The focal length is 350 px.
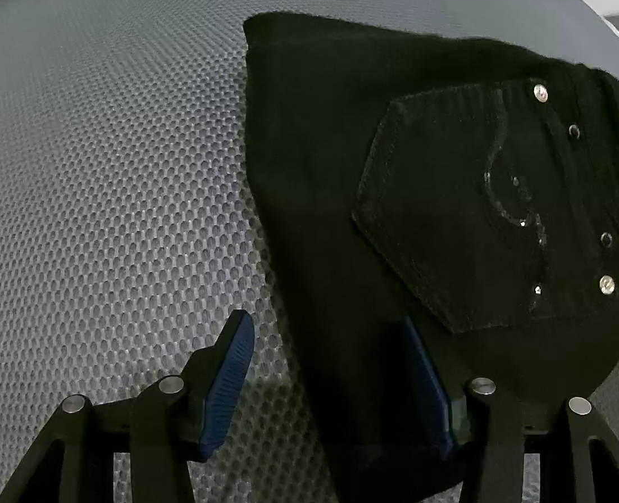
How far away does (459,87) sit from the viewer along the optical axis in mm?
148

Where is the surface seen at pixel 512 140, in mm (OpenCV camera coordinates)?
(100, -53, 143)

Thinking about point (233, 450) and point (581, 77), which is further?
point (581, 77)

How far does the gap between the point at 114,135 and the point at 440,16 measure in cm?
28.2

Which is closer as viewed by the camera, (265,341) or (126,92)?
(265,341)

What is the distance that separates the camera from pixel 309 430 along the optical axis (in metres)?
0.128

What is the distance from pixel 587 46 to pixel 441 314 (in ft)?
1.540

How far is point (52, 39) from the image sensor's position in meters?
0.193

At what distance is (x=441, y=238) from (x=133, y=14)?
0.282m

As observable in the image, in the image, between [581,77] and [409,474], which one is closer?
[409,474]

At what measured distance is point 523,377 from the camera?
120 mm

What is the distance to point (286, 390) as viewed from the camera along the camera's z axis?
0.133 m

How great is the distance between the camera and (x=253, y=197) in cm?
16.1

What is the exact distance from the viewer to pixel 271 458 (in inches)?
4.81

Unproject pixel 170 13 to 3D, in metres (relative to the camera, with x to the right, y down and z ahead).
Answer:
(-0.112, -0.183, 0.209)

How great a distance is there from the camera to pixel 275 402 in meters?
0.131

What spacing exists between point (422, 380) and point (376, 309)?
40 mm
